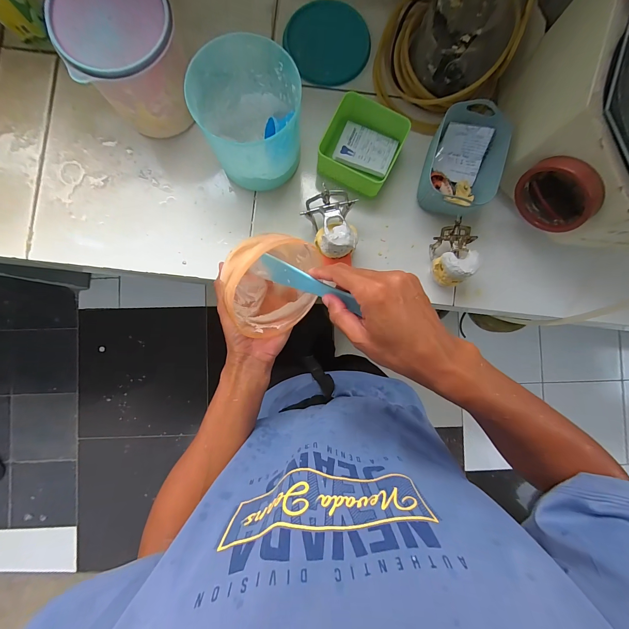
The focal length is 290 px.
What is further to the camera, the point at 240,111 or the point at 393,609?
the point at 240,111

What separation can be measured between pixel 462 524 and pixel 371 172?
521 mm

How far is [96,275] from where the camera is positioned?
1349 mm

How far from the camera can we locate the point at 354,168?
528 mm

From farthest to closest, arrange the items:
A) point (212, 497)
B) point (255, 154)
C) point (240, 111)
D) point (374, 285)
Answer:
point (240, 111), point (255, 154), point (212, 497), point (374, 285)

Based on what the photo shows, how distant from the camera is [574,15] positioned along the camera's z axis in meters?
0.400

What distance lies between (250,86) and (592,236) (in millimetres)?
621

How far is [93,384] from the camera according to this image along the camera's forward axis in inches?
53.01

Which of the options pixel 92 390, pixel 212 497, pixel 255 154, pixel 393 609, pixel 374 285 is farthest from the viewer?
pixel 92 390

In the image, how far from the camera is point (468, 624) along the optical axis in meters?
0.155

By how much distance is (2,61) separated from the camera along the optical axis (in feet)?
1.794

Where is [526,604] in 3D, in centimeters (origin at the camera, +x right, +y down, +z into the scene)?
(12.5, 17.1, 17.0)

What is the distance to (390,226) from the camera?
559 mm

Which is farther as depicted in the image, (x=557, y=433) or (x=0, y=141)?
(x=0, y=141)

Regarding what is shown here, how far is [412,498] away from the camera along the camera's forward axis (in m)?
0.242

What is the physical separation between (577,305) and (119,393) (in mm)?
1680

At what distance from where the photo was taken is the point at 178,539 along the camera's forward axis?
24.1 centimetres

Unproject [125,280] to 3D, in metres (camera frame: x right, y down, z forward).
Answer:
(-0.899, -0.164, 1.377)

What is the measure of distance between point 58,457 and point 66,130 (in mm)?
1480

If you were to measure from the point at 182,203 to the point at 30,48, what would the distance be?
40.7 cm

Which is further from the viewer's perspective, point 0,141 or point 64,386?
point 64,386

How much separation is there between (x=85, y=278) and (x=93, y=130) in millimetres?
984

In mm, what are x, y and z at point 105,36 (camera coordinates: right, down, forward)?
(-294, -392, 407)
